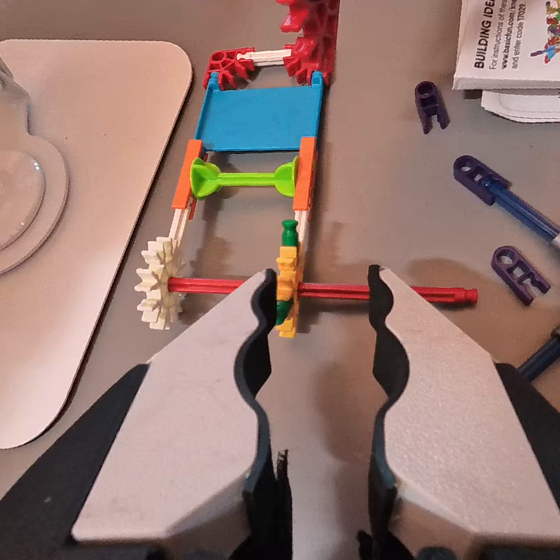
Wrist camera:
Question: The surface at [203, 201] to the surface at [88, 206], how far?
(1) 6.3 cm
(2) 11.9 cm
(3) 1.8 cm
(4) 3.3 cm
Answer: 1

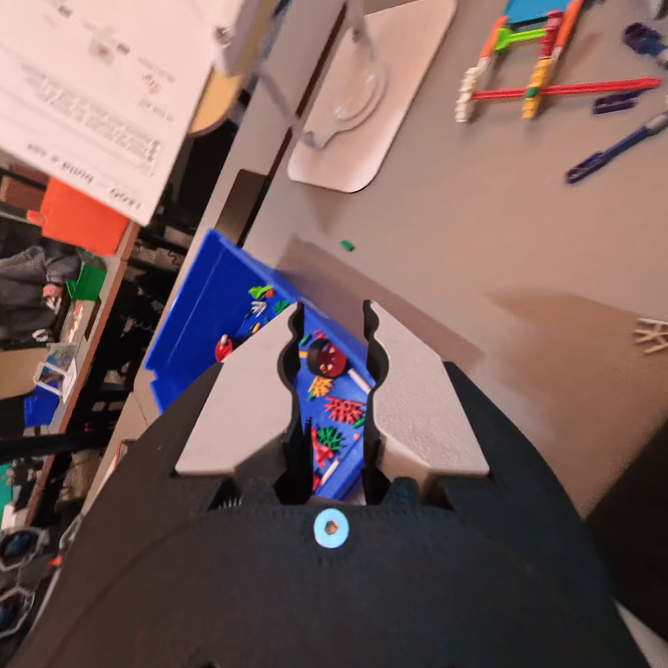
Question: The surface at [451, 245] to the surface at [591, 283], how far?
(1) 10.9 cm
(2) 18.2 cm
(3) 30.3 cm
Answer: 1

